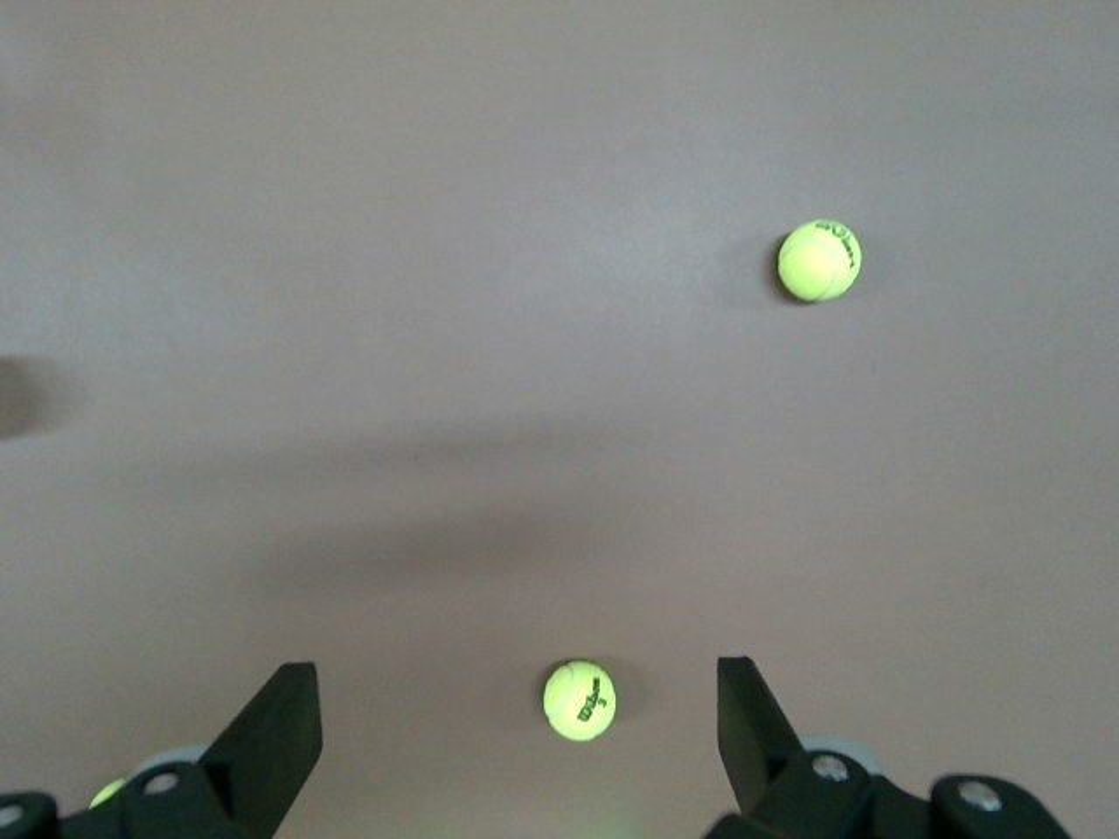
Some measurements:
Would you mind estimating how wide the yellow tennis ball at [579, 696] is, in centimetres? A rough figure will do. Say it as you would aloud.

Seven centimetres

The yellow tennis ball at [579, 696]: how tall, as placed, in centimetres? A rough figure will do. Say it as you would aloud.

Six centimetres

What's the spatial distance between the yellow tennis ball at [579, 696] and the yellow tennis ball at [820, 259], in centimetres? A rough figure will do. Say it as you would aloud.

Forty-four centimetres

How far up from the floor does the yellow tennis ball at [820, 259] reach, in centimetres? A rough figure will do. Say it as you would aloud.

Six centimetres

